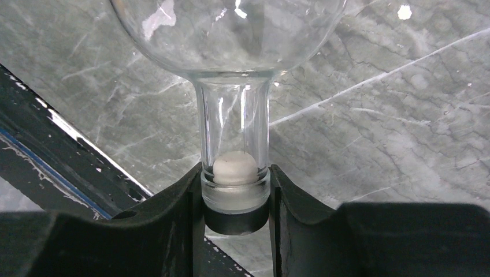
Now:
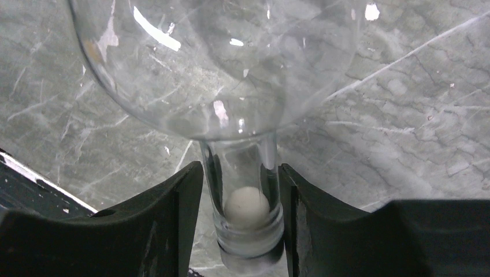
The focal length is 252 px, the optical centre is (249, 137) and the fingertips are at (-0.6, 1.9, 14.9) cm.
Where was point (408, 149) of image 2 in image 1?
[422, 140]
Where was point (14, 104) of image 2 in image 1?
[70, 65]
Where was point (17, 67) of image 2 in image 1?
[79, 32]
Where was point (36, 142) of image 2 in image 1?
[83, 102]
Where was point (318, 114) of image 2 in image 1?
[345, 100]
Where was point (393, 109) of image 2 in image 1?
[413, 102]
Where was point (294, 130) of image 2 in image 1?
[321, 113]
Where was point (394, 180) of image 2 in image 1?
[406, 169]
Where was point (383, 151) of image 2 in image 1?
[399, 140]
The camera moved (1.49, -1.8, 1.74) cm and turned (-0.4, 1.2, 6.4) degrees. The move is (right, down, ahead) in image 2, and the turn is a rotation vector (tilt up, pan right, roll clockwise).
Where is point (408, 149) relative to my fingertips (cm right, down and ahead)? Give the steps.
Same point in image 1: (422, 140)
Lens distortion: small
With the camera's turn undone = (422, 140) rotated by (0.4, -1.2, -6.4) degrees = (414, 119)
Disparity in y = 119 - 149 = -30 px
Pixels from centre = 119 - 137 = -18 px
Depth = (focal length * move down - pixels from centre * move ahead) / disparity = (252 * (-1.8) - (-18) * 1.74) / (-30) = (-453.6 - (-31.32)) / (-30) = -422.28 / (-30) = 14.1 cm
Right of the camera = (x - centre x) * depth / focal length = (408 - 249) * 14.1 / 252 = 8.9 cm
Down from the camera = (y - centre y) * depth / focal length = (149 - 137) * 14.1 / 252 = 0.7 cm
From the fingertips = (right, down, depth) - fingertips = (8.9, 0.7, 14.1) - (-0.6, 1.9, 14.9) = (9.5, -1.2, -0.8) cm
Is that point where the fingertips would close? no
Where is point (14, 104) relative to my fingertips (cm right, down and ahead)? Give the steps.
Same point in image 1: (70, 65)
Lens distortion: small
With the camera's turn undone = (70, 65) rotated by (0.4, -1.2, -6.4) degrees = (54, 83)
Disparity in x = 54 - 14 = 40 px
Pixels from centre = 54 - 249 = -195 px
Depth = (focal length * move right - pixels from centre * move ahead) / disparity = (252 * 1.49 - (-195) * 1.74) / 40 = (375.48 - (-339.3)) / 40 = 714.78 / 40 = 17.9 cm
Right of the camera: about -17.0 cm
Down from the camera: about -2.4 cm
From the fingertips = (right, down, depth) - fingertips = (-17.0, -2.4, 17.9) - (-0.6, 1.9, 14.9) = (-16.4, -4.3, 3.0) cm
Is that point where the fingertips would close? no
